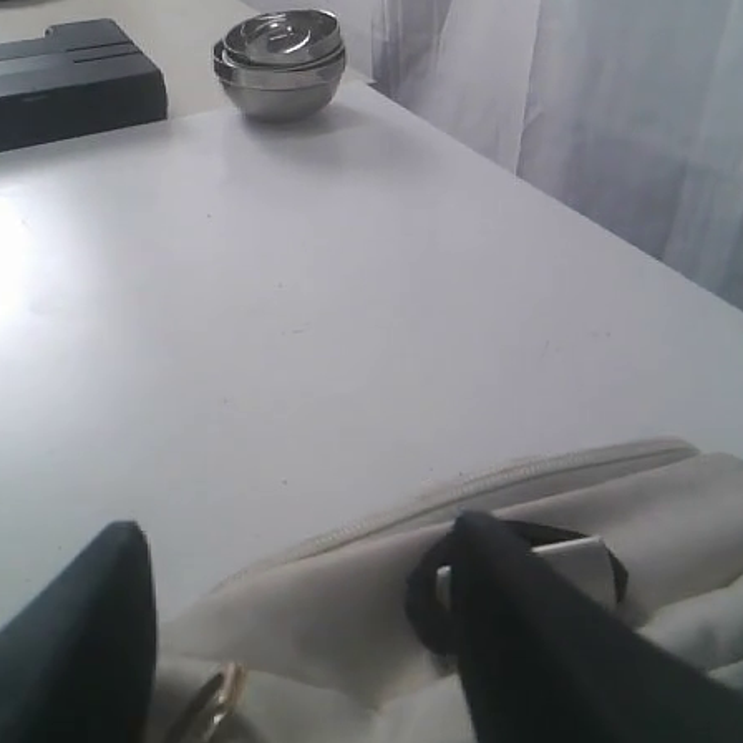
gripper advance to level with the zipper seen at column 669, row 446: 11.1 cm
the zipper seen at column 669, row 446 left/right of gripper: Right
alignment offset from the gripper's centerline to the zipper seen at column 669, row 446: Right: 11.0 cm / down: 3.1 cm
